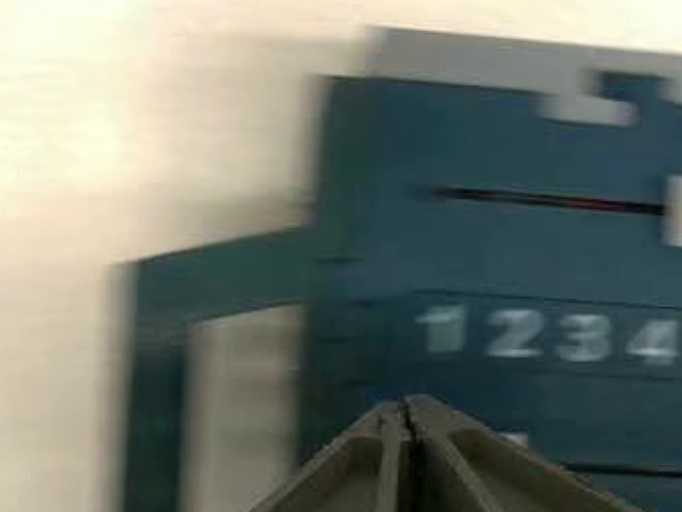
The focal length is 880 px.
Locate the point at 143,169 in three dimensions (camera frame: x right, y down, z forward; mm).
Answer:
(-59, -26, 264)

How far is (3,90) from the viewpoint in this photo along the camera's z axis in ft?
0.86

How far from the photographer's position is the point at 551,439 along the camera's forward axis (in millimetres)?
184

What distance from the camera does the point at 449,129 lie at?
0.18 meters

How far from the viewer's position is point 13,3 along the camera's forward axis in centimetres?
26.0

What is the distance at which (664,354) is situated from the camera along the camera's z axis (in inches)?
7.28

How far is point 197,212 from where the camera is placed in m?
0.27

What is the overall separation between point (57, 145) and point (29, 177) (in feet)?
0.04

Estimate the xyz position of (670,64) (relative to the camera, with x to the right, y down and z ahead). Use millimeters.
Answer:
(68, -40, 183)

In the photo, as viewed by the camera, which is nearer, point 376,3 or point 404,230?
point 404,230

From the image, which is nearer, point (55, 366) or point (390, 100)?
point (390, 100)

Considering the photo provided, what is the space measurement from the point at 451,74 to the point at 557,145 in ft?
0.09

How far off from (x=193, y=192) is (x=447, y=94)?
0.11m

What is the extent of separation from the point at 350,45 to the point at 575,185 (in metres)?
0.11

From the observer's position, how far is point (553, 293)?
183 millimetres

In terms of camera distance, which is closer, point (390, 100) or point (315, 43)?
point (390, 100)

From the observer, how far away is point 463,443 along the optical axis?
0.374ft

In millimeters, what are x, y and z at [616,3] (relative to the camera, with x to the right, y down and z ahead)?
(84, -77, 270)

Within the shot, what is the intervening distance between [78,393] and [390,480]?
184mm

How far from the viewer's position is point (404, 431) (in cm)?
12.2

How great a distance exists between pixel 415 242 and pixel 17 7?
0.15 metres
